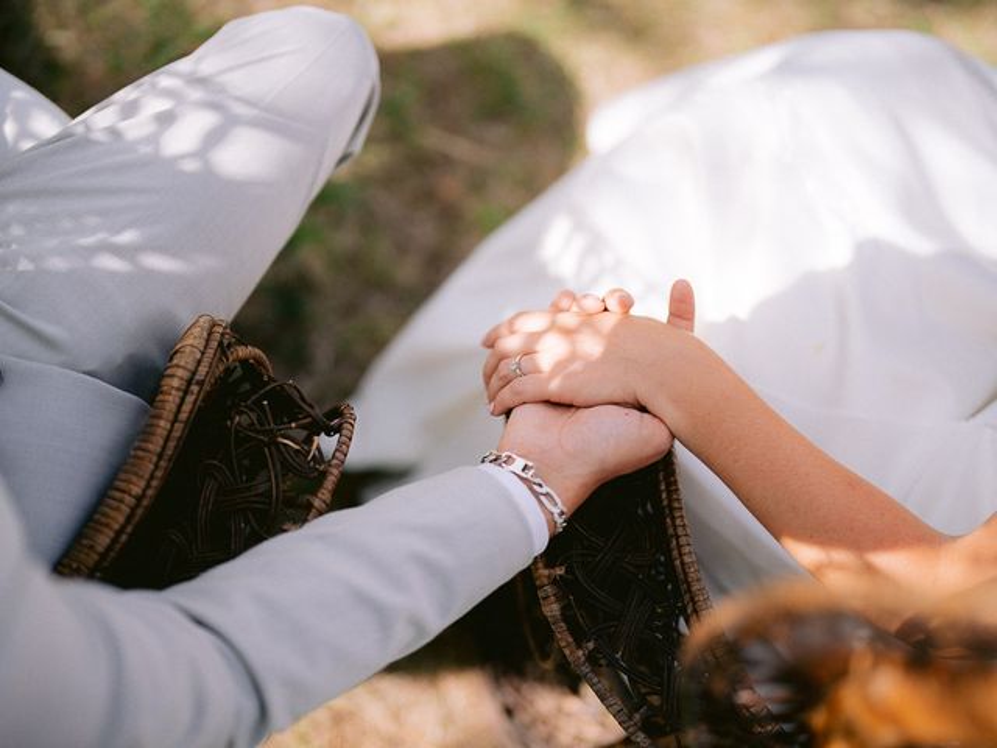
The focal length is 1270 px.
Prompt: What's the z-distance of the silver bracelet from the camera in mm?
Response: 875

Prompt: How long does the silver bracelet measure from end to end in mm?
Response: 70

